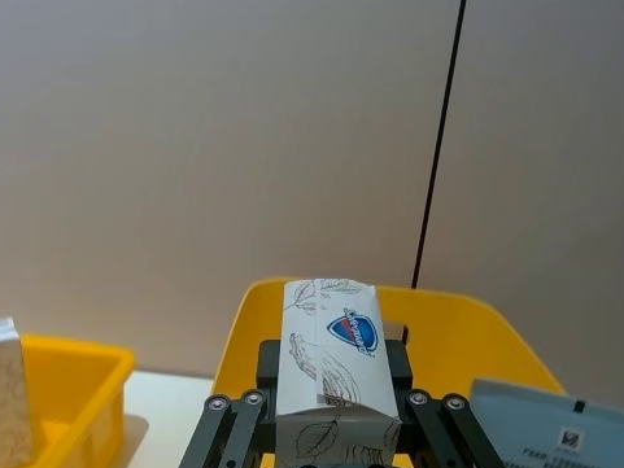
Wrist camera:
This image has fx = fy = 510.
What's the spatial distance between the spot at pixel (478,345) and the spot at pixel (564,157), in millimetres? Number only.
165
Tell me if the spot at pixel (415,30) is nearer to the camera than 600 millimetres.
yes
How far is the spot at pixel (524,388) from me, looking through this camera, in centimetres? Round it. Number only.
19
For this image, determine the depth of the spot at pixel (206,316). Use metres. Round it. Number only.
0.46
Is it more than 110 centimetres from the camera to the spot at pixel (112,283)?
no
